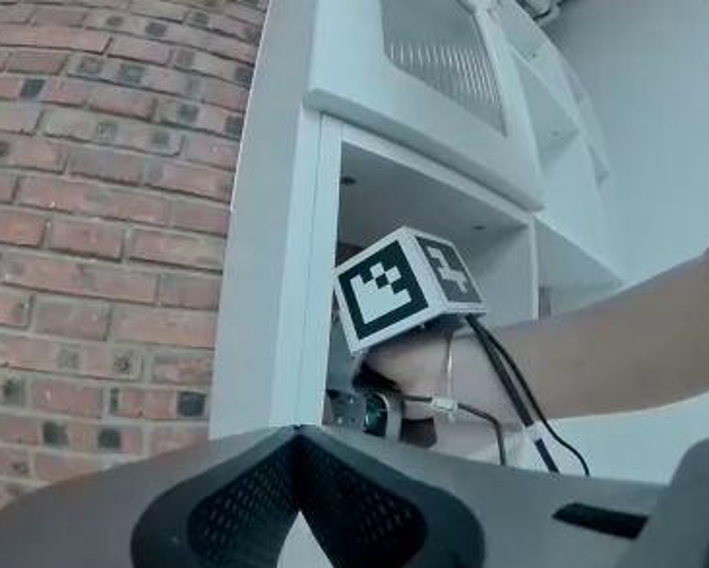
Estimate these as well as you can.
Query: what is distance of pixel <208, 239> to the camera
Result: 410 millimeters
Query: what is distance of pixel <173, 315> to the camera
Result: 375 millimeters
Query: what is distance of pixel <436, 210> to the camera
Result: 302 millimeters
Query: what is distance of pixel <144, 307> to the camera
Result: 351 millimeters
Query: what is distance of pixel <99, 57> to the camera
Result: 303 millimeters
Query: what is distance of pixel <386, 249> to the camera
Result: 196 millimeters
